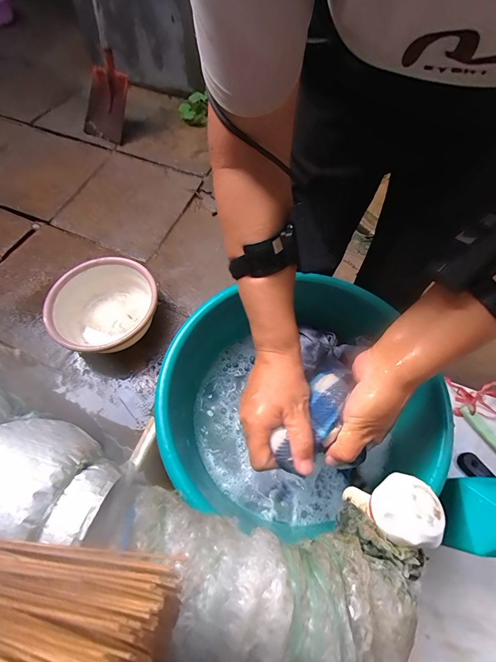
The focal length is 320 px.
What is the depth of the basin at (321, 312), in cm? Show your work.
Edges: (154, 407), (451, 407)
True size: about 40.8 cm
Size in pixels = 451 - 154 = 297 px
Distance from the camera = focal length * true size / size in pixels = 320 * 40.8 / 297 = 44.0 cm
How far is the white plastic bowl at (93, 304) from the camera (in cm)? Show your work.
Edges: (43, 305), (157, 304)
True size: about 38.8 cm
Size in pixels = sqrt((157 - 43)^2 + (305 - 304)^2) = 114 px
Distance from the camera = focal length * true size / size in pixels = 320 * 38.8 / 114 = 108.9 cm
